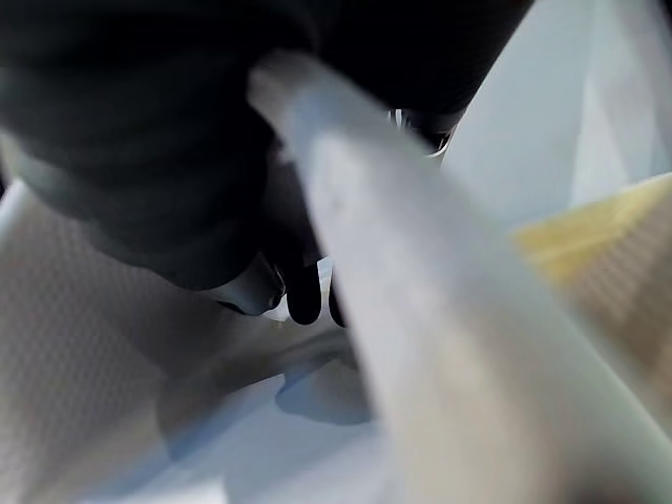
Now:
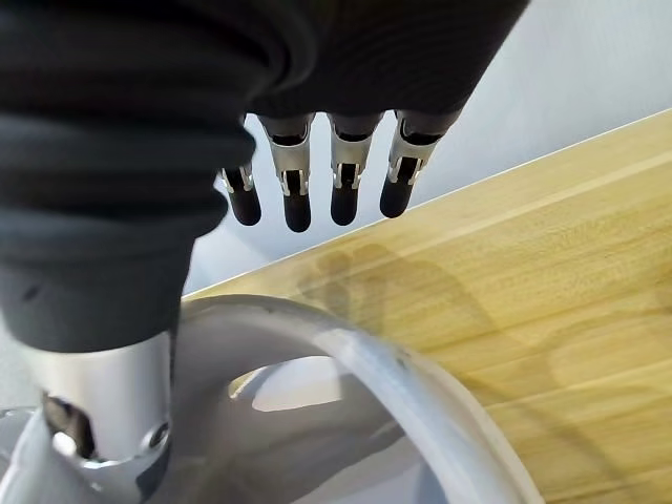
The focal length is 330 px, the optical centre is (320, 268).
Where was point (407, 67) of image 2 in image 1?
on the gripper
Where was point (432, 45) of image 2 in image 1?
on the gripper
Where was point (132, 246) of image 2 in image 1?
on the gripper
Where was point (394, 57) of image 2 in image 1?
on the gripper
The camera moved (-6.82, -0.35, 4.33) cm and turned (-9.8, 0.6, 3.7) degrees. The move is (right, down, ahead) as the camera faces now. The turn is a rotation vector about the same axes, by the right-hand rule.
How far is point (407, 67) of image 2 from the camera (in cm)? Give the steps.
Same point in image 1: it moves with the camera, so can't triangulate
Depth ≈ 6.6 cm
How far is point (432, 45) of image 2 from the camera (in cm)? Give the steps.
Same point in image 1: it moves with the camera, so can't triangulate
Depth ≈ 6.1 cm
